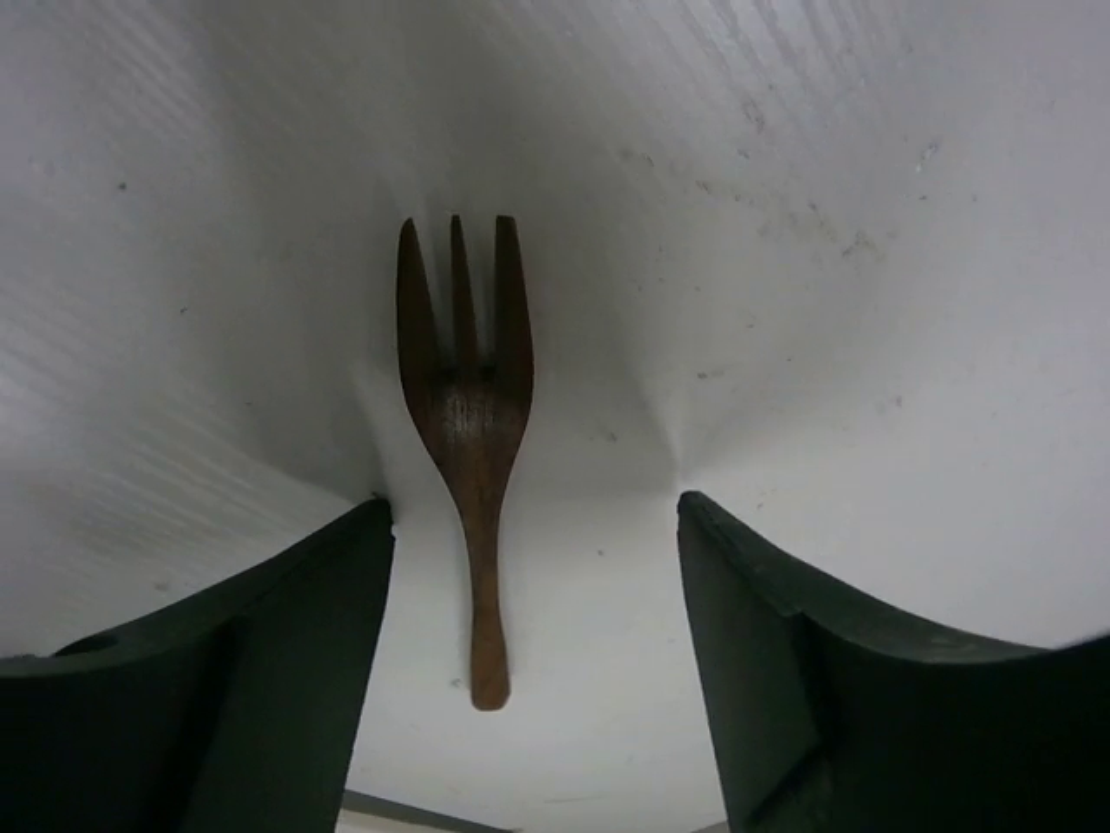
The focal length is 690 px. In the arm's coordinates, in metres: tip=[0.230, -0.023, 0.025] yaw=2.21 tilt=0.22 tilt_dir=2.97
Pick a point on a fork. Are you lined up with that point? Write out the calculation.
Fork: at (465, 408)
Where the gripper would land: (532, 499)
Error right in the image ≈ -0.011 m
Error up in the image ≈ 0.033 m
Image right, in the arm's axes = (cos(yaw), sin(yaw)) = (cos(2.21), sin(2.21)) = (-0.597, 0.803)
Image up, in the arm's axes = (-sin(yaw), cos(yaw)) = (-0.803, -0.597)
Move = error right × image right + error up × image up = -0.011 × (-0.597, 0.803) + 0.033 × (-0.803, -0.597) = (-0.020, -0.029) m
Target = tip + move = (0.230, -0.023) + (-0.020, -0.029) = (0.210, -0.052) m
Length of the move = √((-0.020)² + (-0.029)²) = 0.035 m
Lined up (within 0.02 m)? 0.035 ≥ 0.02, so no
